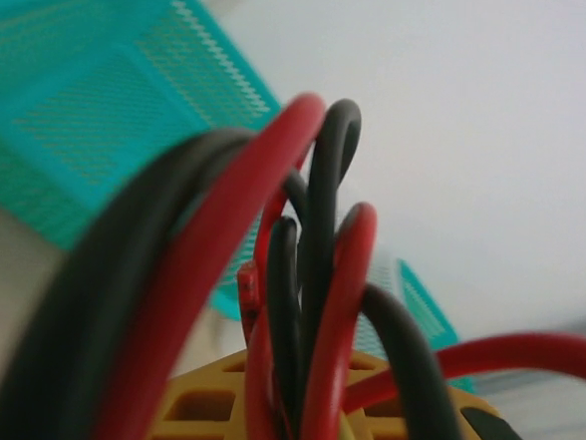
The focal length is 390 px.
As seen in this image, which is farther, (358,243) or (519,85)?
(519,85)

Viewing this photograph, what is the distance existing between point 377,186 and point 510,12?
0.32m

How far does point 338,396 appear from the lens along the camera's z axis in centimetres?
5.7

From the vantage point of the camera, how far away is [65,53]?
35.9 cm

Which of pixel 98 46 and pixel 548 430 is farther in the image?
pixel 548 430

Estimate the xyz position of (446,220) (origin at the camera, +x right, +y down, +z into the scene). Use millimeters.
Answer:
(291, 2, 732)

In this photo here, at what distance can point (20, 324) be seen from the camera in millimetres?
255

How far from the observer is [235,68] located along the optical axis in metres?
0.49

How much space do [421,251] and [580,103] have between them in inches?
14.18

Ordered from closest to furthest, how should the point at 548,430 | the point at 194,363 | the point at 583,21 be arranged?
the point at 194,363 → the point at 583,21 → the point at 548,430

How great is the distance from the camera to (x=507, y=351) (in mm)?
52

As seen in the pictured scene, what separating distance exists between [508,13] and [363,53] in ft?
0.65

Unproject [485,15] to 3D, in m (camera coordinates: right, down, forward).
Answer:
(0.262, -0.278, 0.525)

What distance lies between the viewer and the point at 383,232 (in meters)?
0.77

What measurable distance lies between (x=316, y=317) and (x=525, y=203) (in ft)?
2.46

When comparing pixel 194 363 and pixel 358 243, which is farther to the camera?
pixel 194 363

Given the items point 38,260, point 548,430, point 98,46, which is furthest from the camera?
point 548,430

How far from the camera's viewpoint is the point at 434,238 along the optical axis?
76.1 cm

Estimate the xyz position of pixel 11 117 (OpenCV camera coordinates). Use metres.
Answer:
(-0.224, -0.082, 0.306)

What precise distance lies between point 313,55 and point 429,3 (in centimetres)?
17.1

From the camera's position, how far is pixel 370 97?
610 mm

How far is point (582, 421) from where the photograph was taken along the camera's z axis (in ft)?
2.43

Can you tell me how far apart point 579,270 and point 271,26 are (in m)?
0.74
